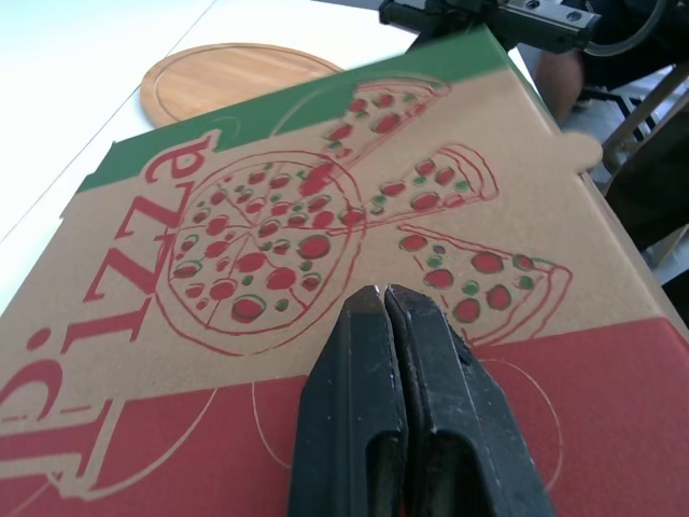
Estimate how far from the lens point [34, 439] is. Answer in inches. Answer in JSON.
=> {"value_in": 4.7}
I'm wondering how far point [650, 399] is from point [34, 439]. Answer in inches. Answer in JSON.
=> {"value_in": 6.1}
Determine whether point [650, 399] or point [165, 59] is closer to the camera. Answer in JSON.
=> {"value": "point [650, 399]"}
